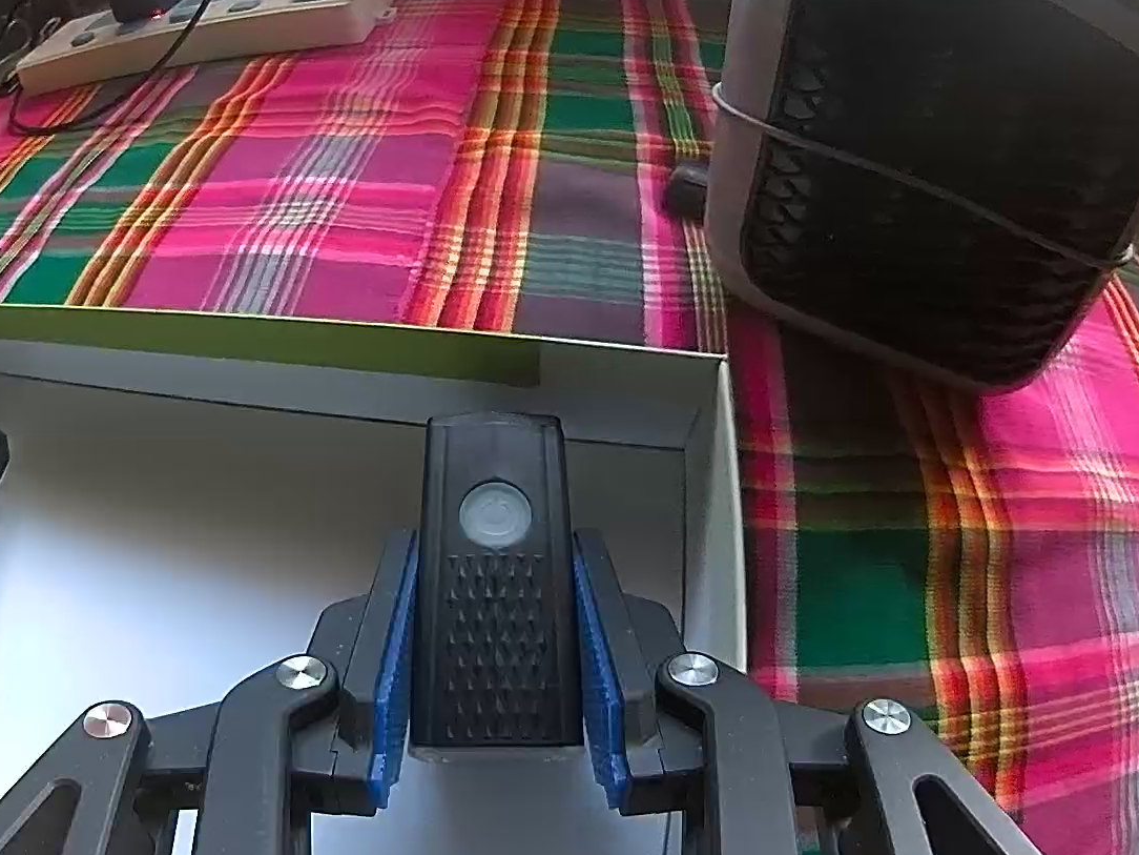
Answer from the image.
Q: Could the gripper sweep through the whole right half of the photo and hit the grey heater?
A: Yes
Q: Want the grey heater farther from the image centre? Push it from which side, right or left?
A: Left
